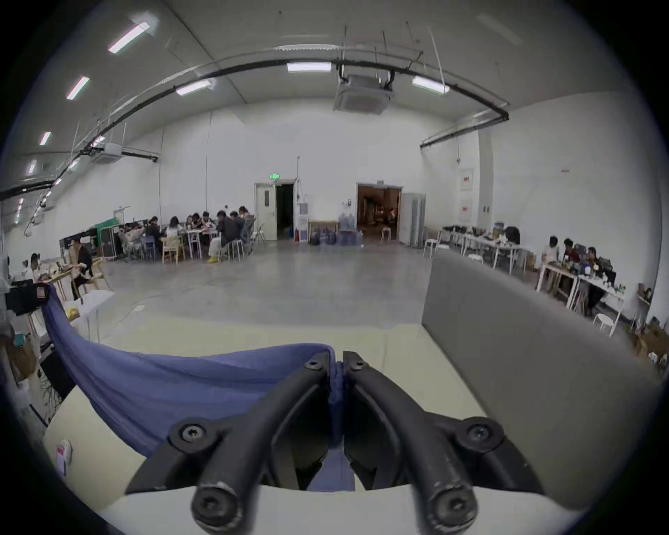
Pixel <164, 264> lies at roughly 392 cm from the camera.
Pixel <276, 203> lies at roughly 640 cm from the camera.
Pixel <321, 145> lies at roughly 582 cm from the camera.
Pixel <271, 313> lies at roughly 222 cm from the camera.
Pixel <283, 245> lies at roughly 600 cm from the camera.
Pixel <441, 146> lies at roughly 599 cm from the camera.
